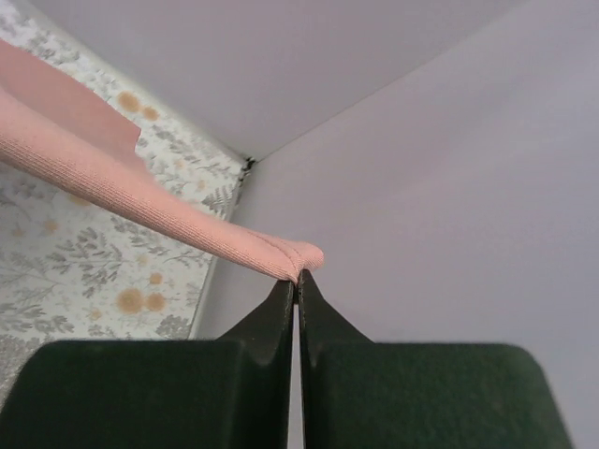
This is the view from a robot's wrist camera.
What distance is pixel (547,94) from the camera at?
[A] 9.0 in [B] 15.5 in [C] 3.0 in [D] 5.2 in
B
Checking: how far is pixel (517,160) from pixel (474,50)?
[A] 12.2 in [B] 8.6 in
B
which one is more distant pixel (153,143) or pixel (517,160)
[A] pixel (517,160) [B] pixel (153,143)
B
